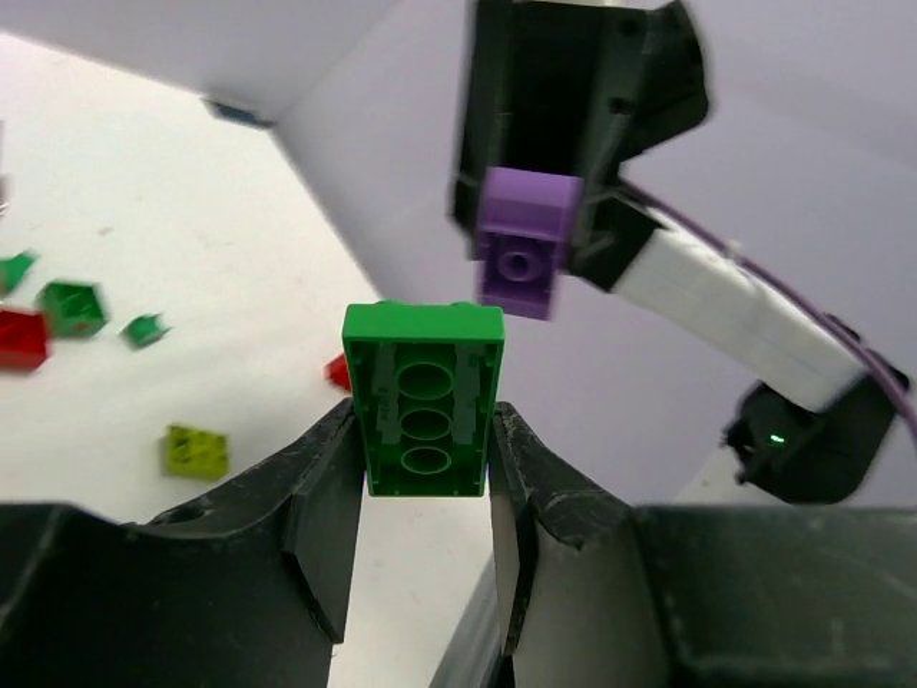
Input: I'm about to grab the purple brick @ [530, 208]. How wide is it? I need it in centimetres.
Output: 3.2 centimetres
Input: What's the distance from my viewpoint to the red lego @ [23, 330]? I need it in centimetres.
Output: 34.8 centimetres
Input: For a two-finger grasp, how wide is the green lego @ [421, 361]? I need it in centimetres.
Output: 3.0 centimetres
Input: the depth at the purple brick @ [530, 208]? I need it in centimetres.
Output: 19.8 centimetres
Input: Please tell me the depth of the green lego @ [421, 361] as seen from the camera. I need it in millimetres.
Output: 113 millimetres
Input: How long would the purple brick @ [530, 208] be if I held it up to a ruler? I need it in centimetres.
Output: 5.3 centimetres
